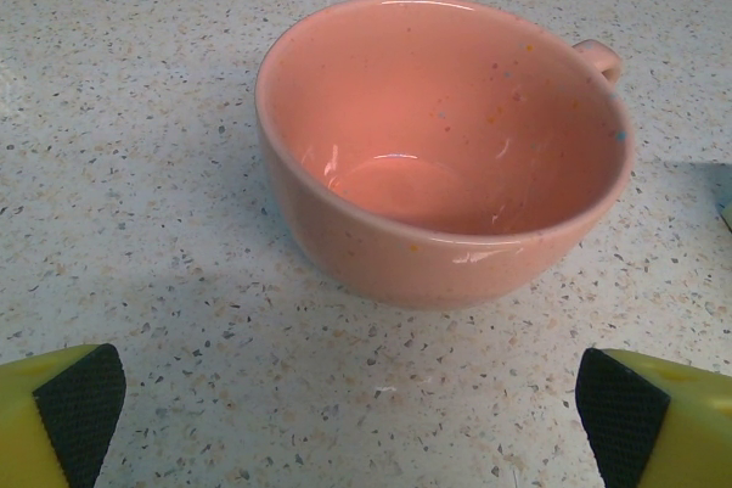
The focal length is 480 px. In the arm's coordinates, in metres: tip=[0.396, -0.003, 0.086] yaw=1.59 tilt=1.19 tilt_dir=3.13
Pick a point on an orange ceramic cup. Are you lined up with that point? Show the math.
Orange ceramic cup: pixel (446, 145)
Spot straight below the gripper: (329, 460)
Error right in the image ≈ 0.046 m
Error up in the image ≈ 0.118 m
Image right, in the arm's axes = (cos(yaw), sin(yaw)) = (cos(1.59), sin(1.59)) = (-0.019, 1.000)
Image up, in the arm's axes = (-sin(yaw), cos(yaw)) = (-1.000, -0.019)
Move = error right × image right + error up × image up = 0.046 × (-0.019, 1.000) + 0.118 × (-1.000, -0.019) = (-0.119, 0.044) m
Target = tip + move = (0.396, -0.003) + (-0.119, 0.044) = (0.277, 0.041) m
Length of the move = √((-0.119)² + 0.044²) = 0.127 m
Lined up (within 0.02 m)? 0.127 ≥ 0.02, so no
